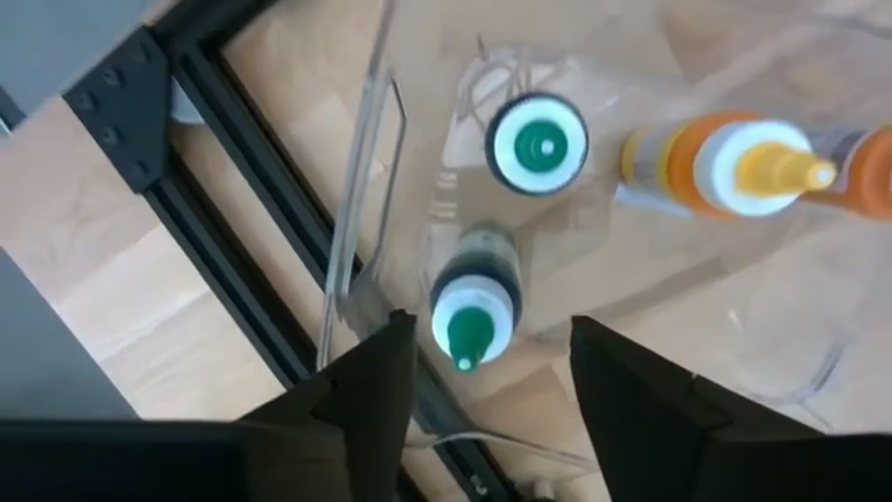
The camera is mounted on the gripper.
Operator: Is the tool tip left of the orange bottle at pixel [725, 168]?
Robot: Yes
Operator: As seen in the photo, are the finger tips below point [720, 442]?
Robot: No
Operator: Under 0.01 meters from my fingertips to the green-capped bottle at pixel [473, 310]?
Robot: No
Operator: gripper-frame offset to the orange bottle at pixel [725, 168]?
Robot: 0.070 meters to the right / 0.035 meters up / 0.035 meters forward
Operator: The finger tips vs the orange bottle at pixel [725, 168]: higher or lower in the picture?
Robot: Lower
